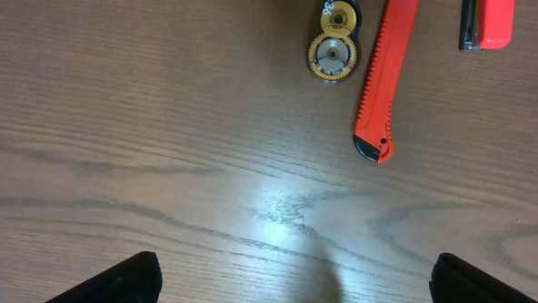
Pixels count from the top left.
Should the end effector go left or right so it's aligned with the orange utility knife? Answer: Right
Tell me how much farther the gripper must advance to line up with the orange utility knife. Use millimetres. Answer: Around 172 millimetres
